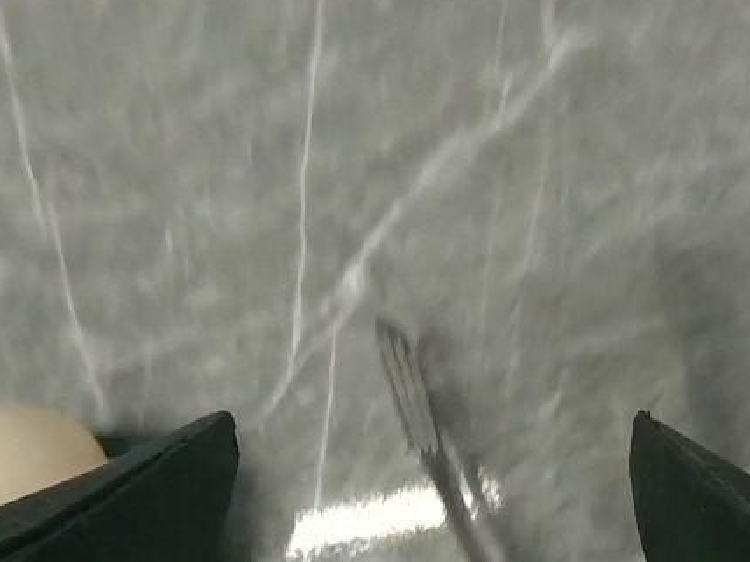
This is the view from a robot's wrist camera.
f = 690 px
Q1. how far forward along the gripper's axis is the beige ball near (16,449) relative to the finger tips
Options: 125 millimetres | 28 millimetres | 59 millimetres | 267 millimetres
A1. 59 millimetres

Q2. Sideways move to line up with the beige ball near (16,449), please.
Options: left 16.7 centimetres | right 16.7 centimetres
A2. left 16.7 centimetres

